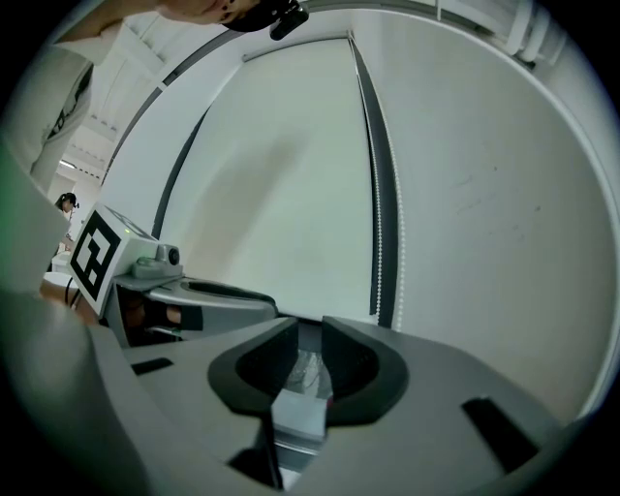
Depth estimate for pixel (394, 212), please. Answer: 8.6 inches.
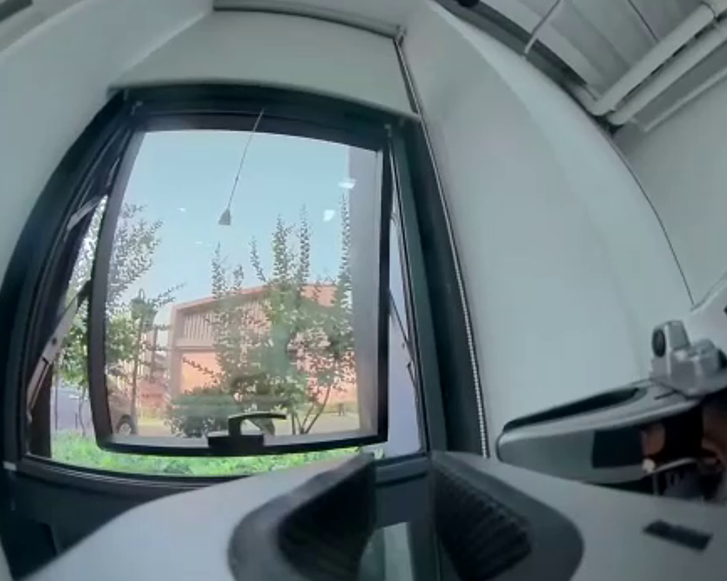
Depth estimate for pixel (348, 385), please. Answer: 21.7 inches.
